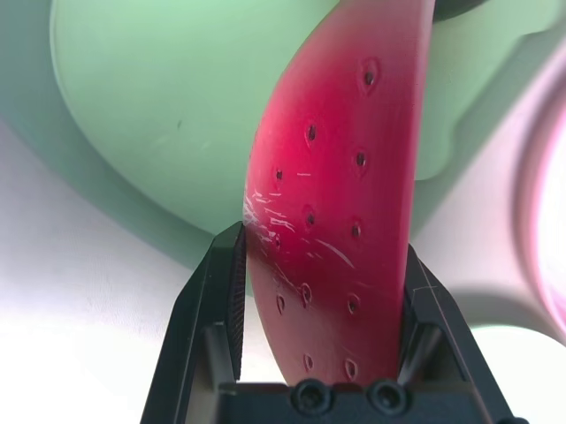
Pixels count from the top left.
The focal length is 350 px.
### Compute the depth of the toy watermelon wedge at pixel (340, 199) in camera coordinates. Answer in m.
Estimated at 0.085 meters.

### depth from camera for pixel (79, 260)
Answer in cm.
Approximately 15.0 centimeters.

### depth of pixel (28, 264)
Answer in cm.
I'd say 14.6 centimeters.

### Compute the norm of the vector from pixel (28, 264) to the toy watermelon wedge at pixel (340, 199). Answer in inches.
Around 5.5 inches.

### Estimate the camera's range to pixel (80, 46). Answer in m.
Close to 0.137 meters.

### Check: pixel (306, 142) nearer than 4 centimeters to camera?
no

